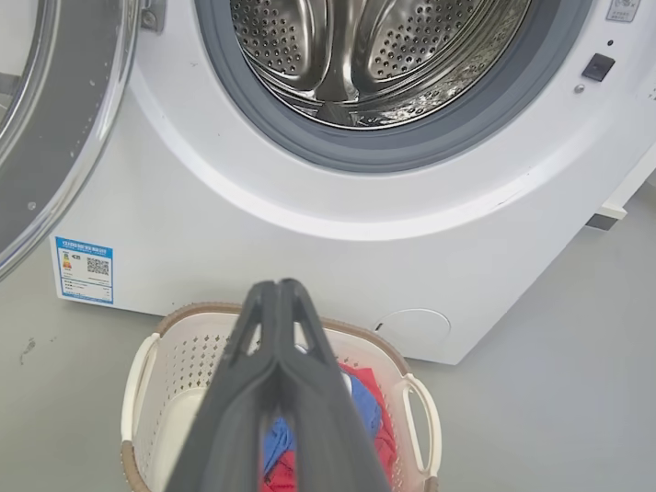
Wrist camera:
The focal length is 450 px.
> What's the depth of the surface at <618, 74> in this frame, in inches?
roughly 17.4 inches
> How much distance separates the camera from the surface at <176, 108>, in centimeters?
roughly 44.5 centimeters
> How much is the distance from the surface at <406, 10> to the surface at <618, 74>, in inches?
roughly 16.2 inches
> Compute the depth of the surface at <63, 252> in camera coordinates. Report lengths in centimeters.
roughly 53.7 centimeters
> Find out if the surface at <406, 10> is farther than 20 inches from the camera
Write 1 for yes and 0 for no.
1
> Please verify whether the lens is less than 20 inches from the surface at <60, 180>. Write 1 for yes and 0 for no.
1
